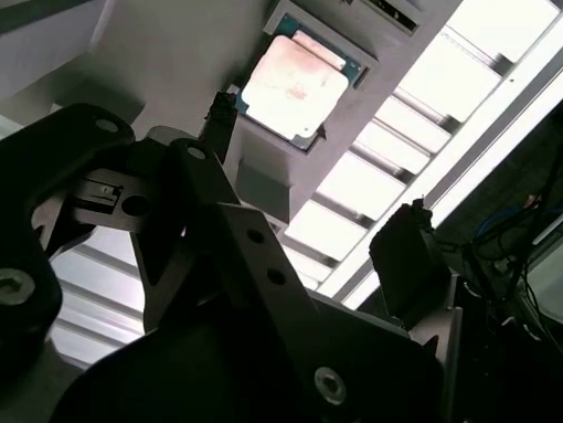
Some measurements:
Comparing how far the surface at (x=247, y=21) and the surface at (x=119, y=126) are from the camera, the nearer is the surface at (x=119, y=126).
The distance separating the surface at (x=329, y=32) and the surface at (x=527, y=102) is roughly 12.2 centimeters.
Along the camera's viewing axis, the surface at (x=527, y=102) is 24.1 centimeters out.
The segment joining the surface at (x=247, y=21) and the surface at (x=319, y=378) has a length of 19.0 centimeters.
Looking through the camera, the surface at (x=319, y=378) is about 6.5 centimeters away.
In this image, the depth of the surface at (x=329, y=32) is roughly 20.5 centimeters.
The surface at (x=502, y=123) has a depth from the camera of 24.8 centimeters.
